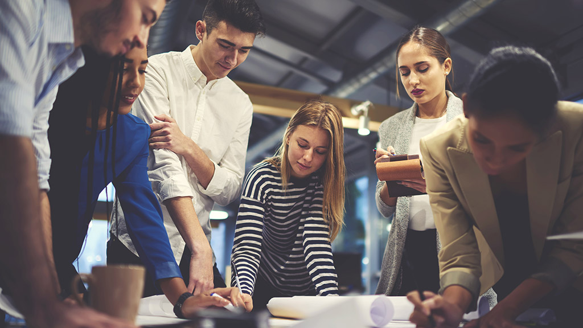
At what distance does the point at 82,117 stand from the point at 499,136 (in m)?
0.96

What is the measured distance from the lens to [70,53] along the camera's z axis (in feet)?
2.63

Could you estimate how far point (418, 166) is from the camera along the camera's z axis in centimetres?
137

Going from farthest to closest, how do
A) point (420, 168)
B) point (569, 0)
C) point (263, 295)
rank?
point (569, 0), point (263, 295), point (420, 168)

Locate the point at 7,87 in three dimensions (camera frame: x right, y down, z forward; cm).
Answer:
(-40, -11, 63)

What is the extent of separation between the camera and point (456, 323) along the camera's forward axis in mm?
874

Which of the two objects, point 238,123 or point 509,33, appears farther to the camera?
point 509,33

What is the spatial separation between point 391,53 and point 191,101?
3344 millimetres

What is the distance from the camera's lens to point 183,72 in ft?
5.95

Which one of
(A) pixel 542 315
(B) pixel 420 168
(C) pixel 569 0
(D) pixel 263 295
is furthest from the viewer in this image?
(C) pixel 569 0

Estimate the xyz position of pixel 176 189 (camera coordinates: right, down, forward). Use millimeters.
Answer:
(-369, 82, 1432)

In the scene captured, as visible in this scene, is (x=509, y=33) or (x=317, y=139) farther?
(x=509, y=33)

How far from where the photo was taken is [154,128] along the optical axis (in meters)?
1.54

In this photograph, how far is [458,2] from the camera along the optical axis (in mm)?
3627

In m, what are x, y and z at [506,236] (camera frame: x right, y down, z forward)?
(0.56, 0.19, 1.15)

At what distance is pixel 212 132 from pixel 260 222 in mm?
427

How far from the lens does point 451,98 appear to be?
189 cm

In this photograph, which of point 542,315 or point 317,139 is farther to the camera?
point 317,139

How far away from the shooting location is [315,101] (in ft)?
6.38

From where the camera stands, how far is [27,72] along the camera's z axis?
673 mm

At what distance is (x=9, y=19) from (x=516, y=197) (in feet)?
3.67

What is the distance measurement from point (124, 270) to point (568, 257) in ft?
2.99

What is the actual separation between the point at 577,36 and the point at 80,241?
4.46 metres
